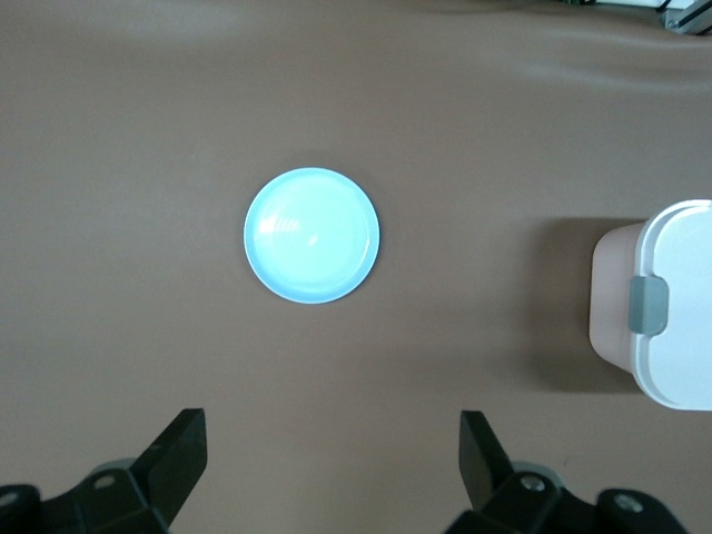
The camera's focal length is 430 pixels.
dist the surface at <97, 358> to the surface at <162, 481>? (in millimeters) 577
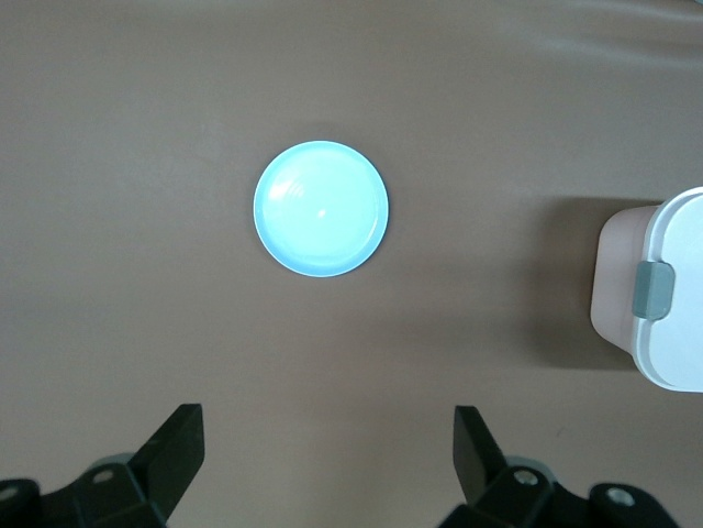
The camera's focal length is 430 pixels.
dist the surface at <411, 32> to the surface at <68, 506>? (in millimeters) 628
